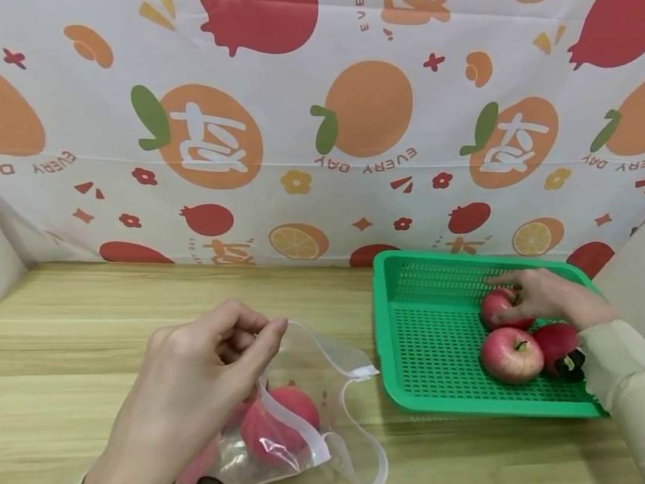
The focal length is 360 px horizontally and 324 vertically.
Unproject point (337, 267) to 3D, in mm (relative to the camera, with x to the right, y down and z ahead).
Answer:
(28, 52, 674)

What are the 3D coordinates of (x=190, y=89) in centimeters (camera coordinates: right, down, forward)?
(-14.5, -18.7, 41.0)

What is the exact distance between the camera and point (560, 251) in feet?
2.213

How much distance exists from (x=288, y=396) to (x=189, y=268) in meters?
0.334

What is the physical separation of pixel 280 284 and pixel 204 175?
9.12 inches

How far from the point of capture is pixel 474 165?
0.511 meters

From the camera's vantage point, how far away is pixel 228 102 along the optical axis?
421mm

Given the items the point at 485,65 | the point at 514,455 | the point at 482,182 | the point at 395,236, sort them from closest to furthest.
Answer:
the point at 485,65 < the point at 514,455 < the point at 482,182 < the point at 395,236

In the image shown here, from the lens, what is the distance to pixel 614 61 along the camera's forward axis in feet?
1.370

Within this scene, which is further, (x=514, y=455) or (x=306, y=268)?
(x=306, y=268)

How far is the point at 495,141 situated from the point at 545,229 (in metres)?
0.260

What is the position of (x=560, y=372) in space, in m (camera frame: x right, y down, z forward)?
(0.300, 0.183, 0.435)

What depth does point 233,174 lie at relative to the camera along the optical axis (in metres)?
0.496

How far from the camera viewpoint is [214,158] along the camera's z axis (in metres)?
0.477

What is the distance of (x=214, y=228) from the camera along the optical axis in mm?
579

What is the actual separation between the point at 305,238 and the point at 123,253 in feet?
0.981

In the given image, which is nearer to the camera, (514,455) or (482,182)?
(514,455)

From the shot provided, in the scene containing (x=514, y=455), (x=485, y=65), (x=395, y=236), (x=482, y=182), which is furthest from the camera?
(x=395, y=236)

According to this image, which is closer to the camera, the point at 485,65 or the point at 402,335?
the point at 485,65

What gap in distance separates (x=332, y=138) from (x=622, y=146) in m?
0.450

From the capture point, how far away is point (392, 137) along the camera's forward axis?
46.3 cm

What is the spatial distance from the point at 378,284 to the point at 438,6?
1.217ft

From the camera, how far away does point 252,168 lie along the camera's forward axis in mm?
489
